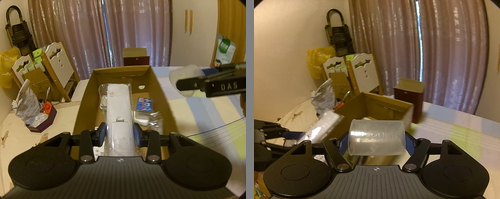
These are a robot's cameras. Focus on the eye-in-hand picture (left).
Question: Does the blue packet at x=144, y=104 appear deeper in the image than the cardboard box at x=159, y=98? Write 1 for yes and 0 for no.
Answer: 1

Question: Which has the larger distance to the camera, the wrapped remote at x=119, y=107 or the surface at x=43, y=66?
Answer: the surface at x=43, y=66

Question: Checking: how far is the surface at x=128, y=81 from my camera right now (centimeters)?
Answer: 43.3 centimeters

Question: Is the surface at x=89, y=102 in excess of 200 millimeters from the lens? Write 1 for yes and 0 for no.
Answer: 1

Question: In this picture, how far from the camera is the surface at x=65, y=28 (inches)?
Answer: 44.2 inches

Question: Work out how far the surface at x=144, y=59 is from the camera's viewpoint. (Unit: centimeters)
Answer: 42.3 centimeters

